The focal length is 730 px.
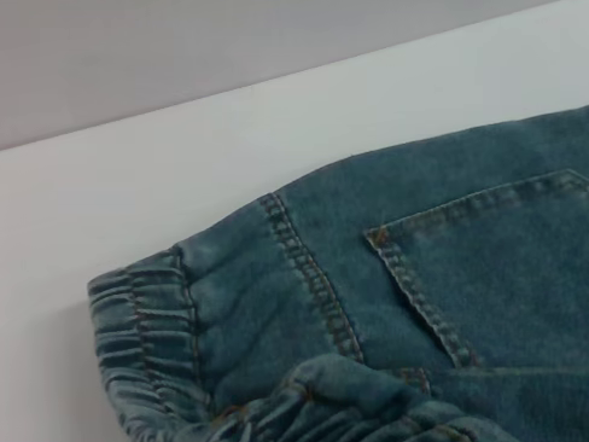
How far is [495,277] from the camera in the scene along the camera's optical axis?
0.334 m

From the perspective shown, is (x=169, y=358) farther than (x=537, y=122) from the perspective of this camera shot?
No

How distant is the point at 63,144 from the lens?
1.310ft

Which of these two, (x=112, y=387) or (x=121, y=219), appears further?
(x=121, y=219)

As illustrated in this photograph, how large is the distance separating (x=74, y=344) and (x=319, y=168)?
154mm

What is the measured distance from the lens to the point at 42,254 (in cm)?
35.6

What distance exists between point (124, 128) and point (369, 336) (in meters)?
0.187

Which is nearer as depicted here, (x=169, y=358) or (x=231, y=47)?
(x=169, y=358)

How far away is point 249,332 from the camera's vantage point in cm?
31.5

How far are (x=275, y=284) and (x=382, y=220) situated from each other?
0.064 meters

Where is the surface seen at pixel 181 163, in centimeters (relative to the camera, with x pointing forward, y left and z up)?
(39.3, 6.0, 3.1)

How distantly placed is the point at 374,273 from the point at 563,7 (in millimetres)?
248

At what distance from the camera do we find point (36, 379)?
31.1 cm

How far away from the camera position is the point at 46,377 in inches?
12.30

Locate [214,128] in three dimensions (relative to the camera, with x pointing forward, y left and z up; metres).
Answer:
(0.408, 0.044, 0.051)

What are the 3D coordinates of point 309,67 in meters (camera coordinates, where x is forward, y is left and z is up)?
(0.428, -0.009, 0.089)

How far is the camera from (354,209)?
1.179ft

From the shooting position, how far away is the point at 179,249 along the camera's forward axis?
1.109 feet

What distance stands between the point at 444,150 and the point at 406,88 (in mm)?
65

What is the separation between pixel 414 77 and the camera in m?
0.439

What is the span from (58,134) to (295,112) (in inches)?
5.15
